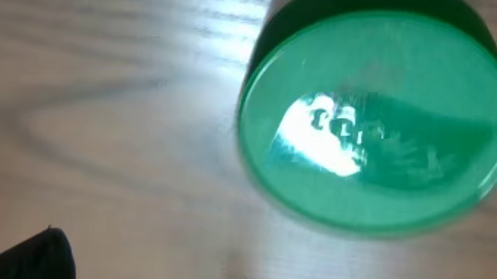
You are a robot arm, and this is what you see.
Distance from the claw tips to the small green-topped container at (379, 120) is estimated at 1.4 in.
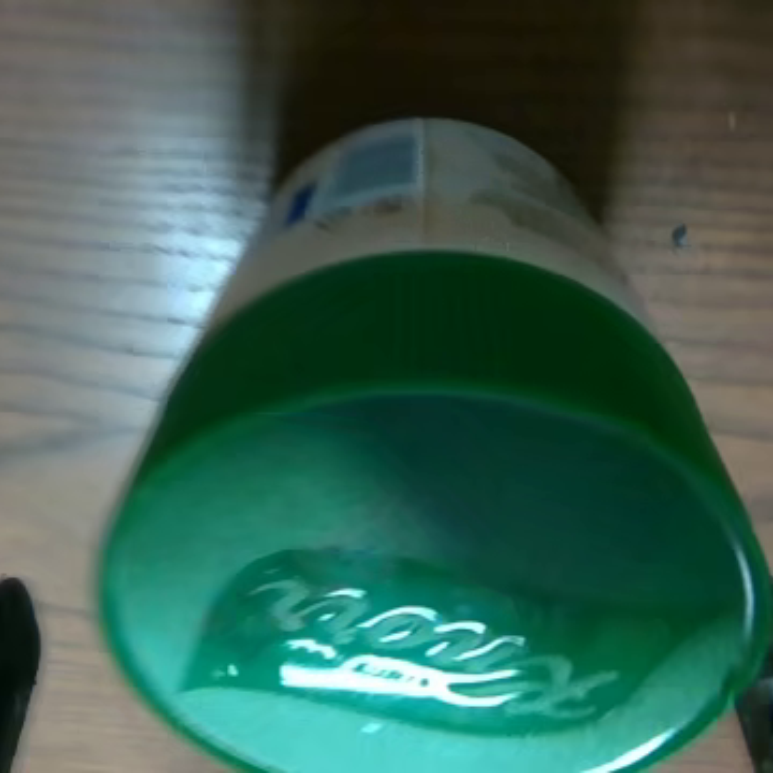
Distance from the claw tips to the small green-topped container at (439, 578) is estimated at 1.4 in.
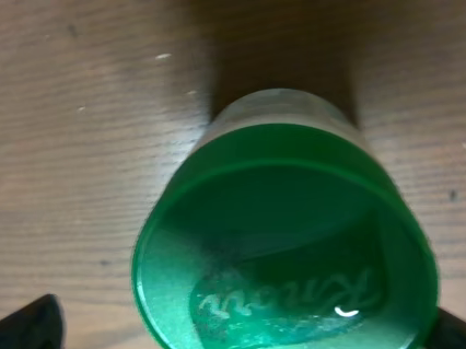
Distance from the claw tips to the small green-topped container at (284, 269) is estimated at 1.3 in.
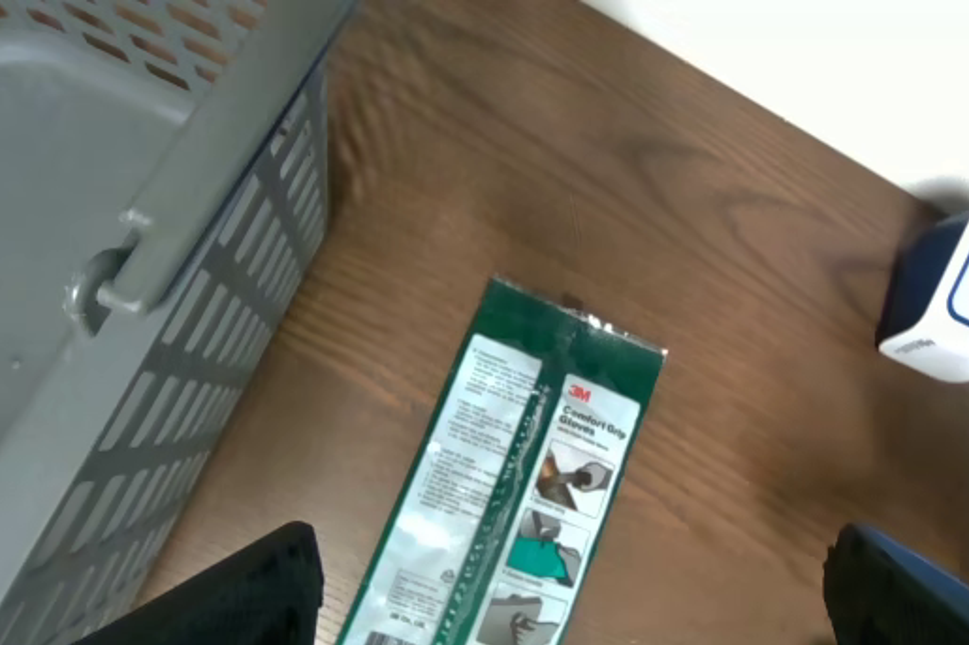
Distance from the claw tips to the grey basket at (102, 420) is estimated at 4.5 in.
